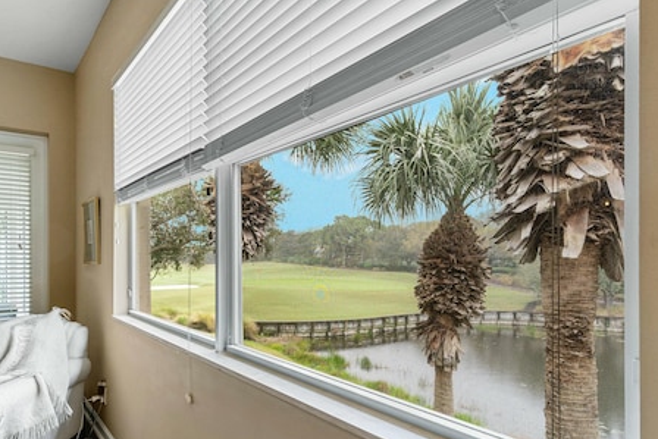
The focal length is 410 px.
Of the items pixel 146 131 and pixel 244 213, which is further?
pixel 146 131

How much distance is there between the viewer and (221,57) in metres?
1.41

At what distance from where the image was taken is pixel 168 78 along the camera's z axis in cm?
181

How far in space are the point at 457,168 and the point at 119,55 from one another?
230cm

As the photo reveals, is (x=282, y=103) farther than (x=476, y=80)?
Yes

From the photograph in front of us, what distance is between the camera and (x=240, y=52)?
1311mm

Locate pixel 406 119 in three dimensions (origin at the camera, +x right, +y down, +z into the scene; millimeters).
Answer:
(160, -213, 946)

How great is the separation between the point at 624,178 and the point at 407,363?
19.8 inches

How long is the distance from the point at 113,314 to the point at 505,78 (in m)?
2.36

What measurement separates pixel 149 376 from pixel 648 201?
6.40 feet

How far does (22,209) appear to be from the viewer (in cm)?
309

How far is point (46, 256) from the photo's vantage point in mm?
3126

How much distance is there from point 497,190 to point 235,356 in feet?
3.30

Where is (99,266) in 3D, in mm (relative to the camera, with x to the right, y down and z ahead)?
(-1556, 317, 2602)

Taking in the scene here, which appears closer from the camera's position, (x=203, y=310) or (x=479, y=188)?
(x=479, y=188)

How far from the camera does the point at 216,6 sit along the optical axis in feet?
4.75

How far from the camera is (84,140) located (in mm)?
3053

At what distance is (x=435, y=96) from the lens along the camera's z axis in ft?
2.92

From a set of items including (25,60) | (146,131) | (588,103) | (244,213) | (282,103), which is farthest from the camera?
(25,60)

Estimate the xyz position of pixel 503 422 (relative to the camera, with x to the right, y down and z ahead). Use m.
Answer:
(0.30, 0.36, 0.75)

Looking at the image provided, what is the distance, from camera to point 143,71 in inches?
82.1

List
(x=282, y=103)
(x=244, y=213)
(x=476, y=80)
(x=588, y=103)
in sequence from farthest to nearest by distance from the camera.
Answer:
1. (x=244, y=213)
2. (x=282, y=103)
3. (x=476, y=80)
4. (x=588, y=103)

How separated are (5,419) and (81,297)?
1456 mm
